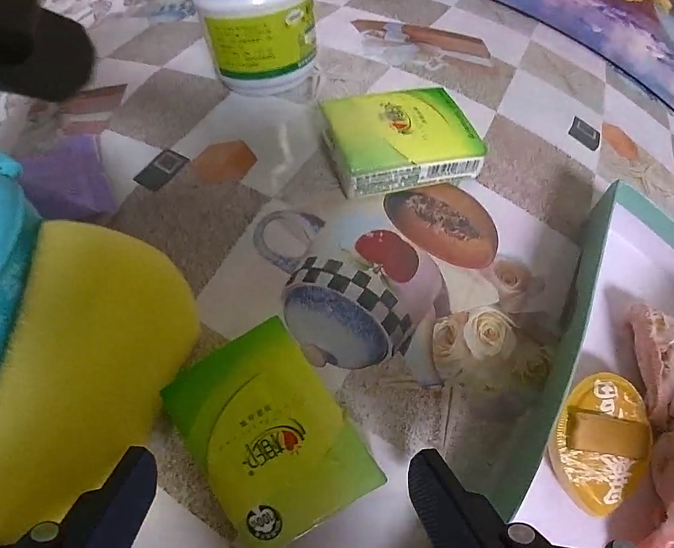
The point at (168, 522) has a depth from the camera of 11.3cm.
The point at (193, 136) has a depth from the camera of 19.1cm.
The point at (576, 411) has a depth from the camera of 11.6cm.
